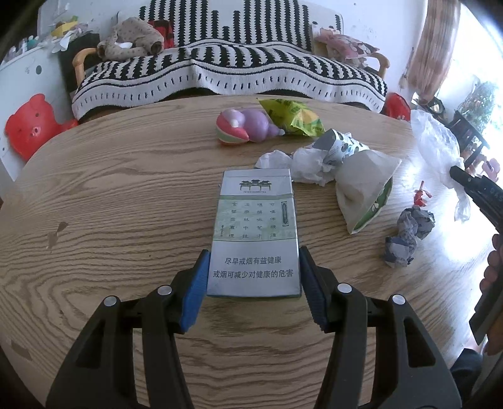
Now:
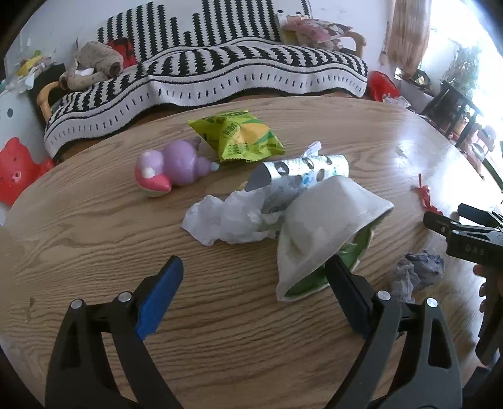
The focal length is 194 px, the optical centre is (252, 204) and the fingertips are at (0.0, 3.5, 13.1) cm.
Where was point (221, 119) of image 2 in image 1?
[288, 102]
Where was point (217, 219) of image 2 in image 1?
[285, 165]
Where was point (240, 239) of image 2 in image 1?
[306, 177]
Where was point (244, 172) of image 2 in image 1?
[297, 143]
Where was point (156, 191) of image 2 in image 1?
[238, 138]
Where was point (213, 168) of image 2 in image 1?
[281, 133]
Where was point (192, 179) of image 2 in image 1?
[264, 137]
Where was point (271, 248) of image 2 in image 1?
[321, 190]
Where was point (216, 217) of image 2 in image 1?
[285, 163]
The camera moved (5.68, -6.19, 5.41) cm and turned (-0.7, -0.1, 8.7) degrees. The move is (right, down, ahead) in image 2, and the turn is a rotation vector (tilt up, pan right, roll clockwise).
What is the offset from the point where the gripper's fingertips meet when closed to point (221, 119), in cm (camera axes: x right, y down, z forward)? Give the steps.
Match in image 1: (288, 102)
Lens distortion: too large to triangulate
Depth by eye ≈ 17.4 cm
Right of the camera ≈ -3.0 cm
Down from the camera ≈ -8.3 cm
Offset = (right, down, depth) - fingertips = (-3.0, -8.3, 17.4) - (0.0, 3.5, 13.1) = (-3.0, -11.8, 4.3) cm
Is that point where the fingertips would close? no
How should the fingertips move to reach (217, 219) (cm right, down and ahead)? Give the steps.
Match in image 1: (285, 165)
Lens distortion: small
Corrected for the turn = (285, 165) rotated by (0.7, 0.1, -8.7) degrees = (279, 158)
Shift in x = 279 - 217 = 62 px
Pixels from centre = 279 - 252 = 27 px
Depth = (focal length * move right - pixels from centre * move ahead) / shift = (194 * 5.68 - 27 * 5.41) / 62 = (1101.92 - 146.07) / 62 = 955.85 / 62 = 15.4 cm
Right of the camera = (x - centre x) * depth / focal length = (217 - 252) * 15.4 / 194 = -2.8 cm
Down from the camera = (y - centre y) * depth / focal length = (219 - 204) * 15.4 / 194 = 1.2 cm
Offset = (right, down, depth) - fingertips = (-2.8, 1.2, 15.4) - (0.0, 3.5, 13.1) = (-2.8, -2.3, 2.3) cm
Is that point where the fingertips would close? no
